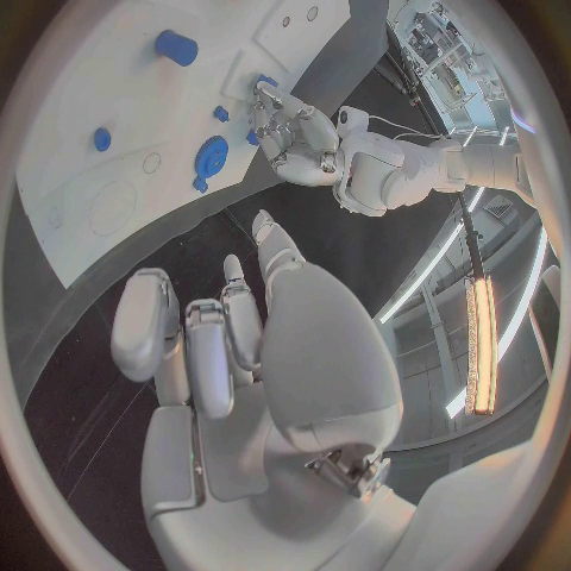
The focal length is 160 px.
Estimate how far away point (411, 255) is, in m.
0.974
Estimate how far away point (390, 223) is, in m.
0.919
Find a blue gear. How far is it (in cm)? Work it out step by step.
Position in the image: (211, 159)
Endpoints: (196, 188), (221, 137)
Size in the image = sqrt((221 - 196)^2 + (188 - 137)^2) = 57 px
Real size: about 7.8 cm
Depth = focal length * real size / size in the image = 160 * 7.8 / 57 = 21.9 cm
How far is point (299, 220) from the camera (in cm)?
99.6
